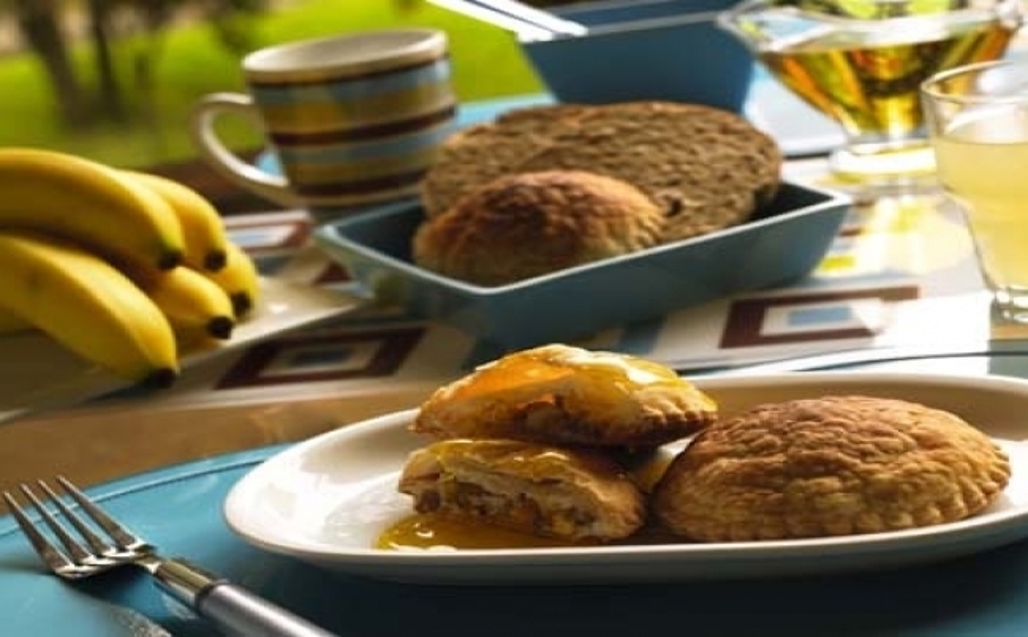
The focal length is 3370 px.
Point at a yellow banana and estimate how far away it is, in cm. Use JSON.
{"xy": [192, 220], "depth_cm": 141.4}
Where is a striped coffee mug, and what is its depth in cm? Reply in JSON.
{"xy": [337, 117], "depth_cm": 154.3}
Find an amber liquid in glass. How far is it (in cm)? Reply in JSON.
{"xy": [878, 75], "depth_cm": 149.2}
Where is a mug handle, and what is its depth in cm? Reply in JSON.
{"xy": [228, 157], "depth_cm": 159.7}
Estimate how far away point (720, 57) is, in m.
1.568
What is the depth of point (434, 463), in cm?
108.4
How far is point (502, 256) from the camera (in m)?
1.350
